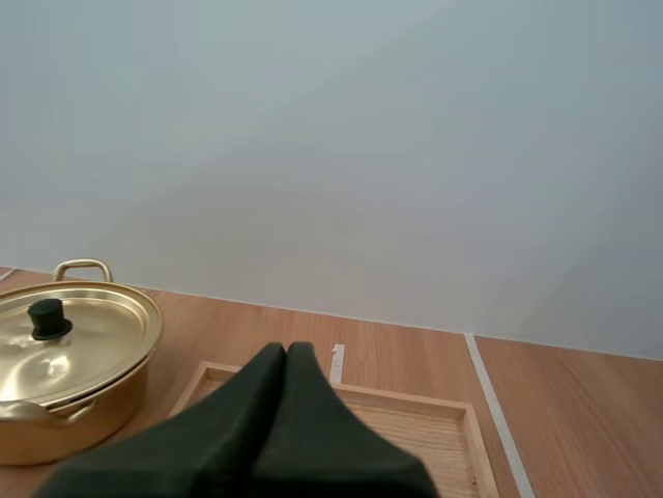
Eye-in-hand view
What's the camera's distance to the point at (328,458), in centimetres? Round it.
6 cm.
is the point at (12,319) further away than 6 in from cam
Yes.
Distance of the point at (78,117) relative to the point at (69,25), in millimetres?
98 mm.
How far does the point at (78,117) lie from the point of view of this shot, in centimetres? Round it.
48 cm.
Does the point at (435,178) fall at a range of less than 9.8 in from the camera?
No.
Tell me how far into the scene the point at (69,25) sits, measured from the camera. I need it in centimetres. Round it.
44 cm.
